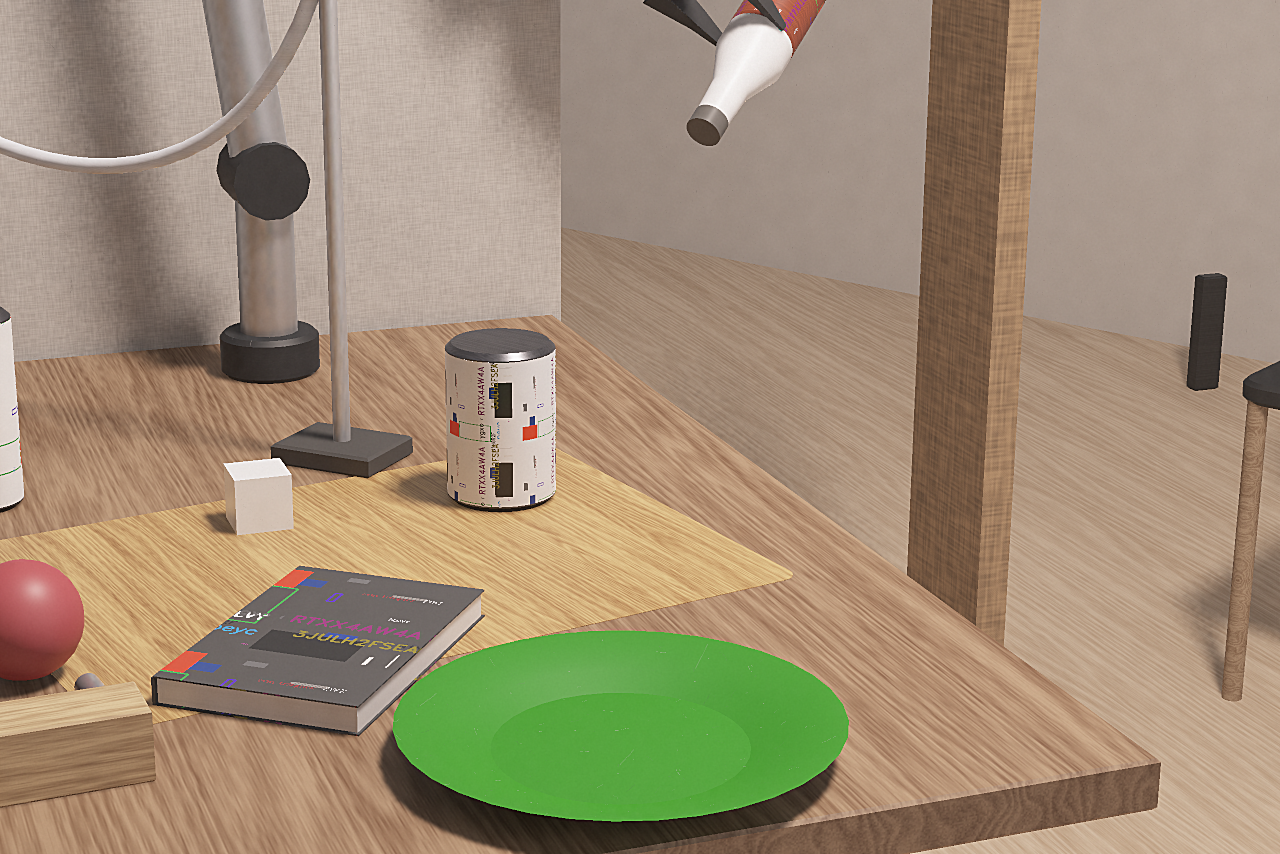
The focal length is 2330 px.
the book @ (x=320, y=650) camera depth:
1.3 metres
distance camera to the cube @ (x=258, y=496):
1.5 metres
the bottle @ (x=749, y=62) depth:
1.9 metres
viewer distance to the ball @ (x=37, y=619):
1.3 metres
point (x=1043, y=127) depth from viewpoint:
5.1 metres
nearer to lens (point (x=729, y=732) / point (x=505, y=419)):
point (x=729, y=732)
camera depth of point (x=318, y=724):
1.2 metres
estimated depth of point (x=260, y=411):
1.8 metres
